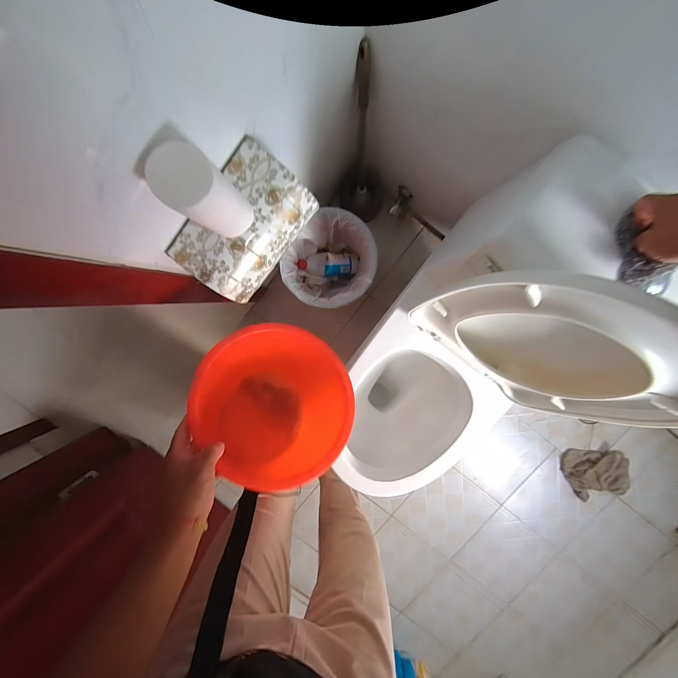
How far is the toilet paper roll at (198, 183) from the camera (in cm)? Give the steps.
Edges: (153, 148), (241, 235)
Actual span ~ 14.4 cm
Span in the image = sqrt((241 - 153)**2 + (235 - 148)**2) = 124 px
Focal length ~ 300 px
Depth = focal length * actual span / span in the image = 300 * 14.4 / 124 = 34.8 cm
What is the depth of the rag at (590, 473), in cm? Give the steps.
Edges: (559, 470), (629, 470)
Actual span ~ 25.4 cm
Span in the image = 629 - 559 = 70 px
Depth = focal length * actual span / span in the image = 300 * 25.4 / 70 = 108.9 cm
